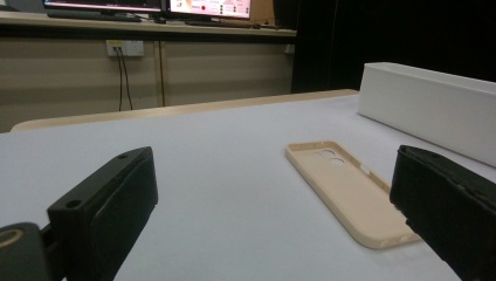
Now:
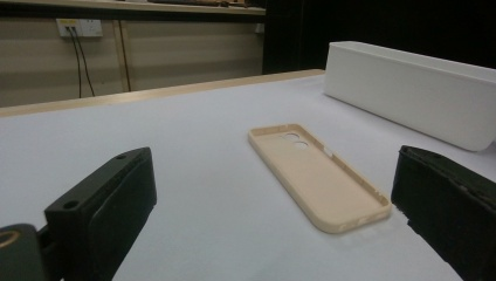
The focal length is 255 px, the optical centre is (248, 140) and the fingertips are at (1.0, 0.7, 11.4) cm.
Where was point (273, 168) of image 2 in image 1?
[312, 183]
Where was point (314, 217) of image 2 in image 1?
[354, 230]
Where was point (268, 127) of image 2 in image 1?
[304, 143]
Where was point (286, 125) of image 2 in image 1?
[321, 142]
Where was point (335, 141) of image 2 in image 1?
[372, 159]
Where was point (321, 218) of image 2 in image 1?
[361, 232]
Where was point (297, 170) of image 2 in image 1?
[335, 185]
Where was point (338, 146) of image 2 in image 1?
[376, 165]
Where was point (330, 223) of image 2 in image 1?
[371, 237]
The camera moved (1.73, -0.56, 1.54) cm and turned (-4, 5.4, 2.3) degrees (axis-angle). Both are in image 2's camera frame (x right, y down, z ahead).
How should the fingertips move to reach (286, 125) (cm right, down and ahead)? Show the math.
Same point in image 1: (321, 142)
Lens distortion: small
Corrected for the turn = (321, 142) rotated by (4, -5.4, -2.3) degrees = (295, 122)
Disparity in x = 295 - 286 = 9 px, too small to triangulate
Depth ≈ 34.5 cm
Right of the camera = (x - centre x) × depth / focal length = (286 - 248) × 34.5 / 255 = 5.1 cm
Down from the camera = (y - centre y) × depth / focal length = (125 - 140) × 34.5 / 255 = -2.0 cm
From the fingertips = (right, down, depth) - fingertips = (5.1, -2.0, 34.5) - (1.0, 0.7, 11.4) = (4.1, -2.7, 23.1) cm
Between the fingers? no
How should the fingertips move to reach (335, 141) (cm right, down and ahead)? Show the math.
Same point in image 1: (372, 159)
Lens distortion: small
Corrected for the turn = (372, 159) rotated by (4, -5.4, -2.3) degrees = (344, 136)
Disparity in x = 344 - 335 = 9 px, too small to triangulate
Depth ≈ 34.0 cm
Right of the camera = (x - centre x) × depth / focal length = (335 - 248) × 34.0 / 255 = 11.6 cm
Down from the camera = (y - centre y) × depth / focal length = (141 - 140) × 34.0 / 255 = 0.1 cm
From the fingertips = (right, down, depth) - fingertips = (11.6, 0.1, 34.0) - (1.0, 0.7, 11.4) = (10.6, -0.6, 22.6) cm
Between the fingers? no
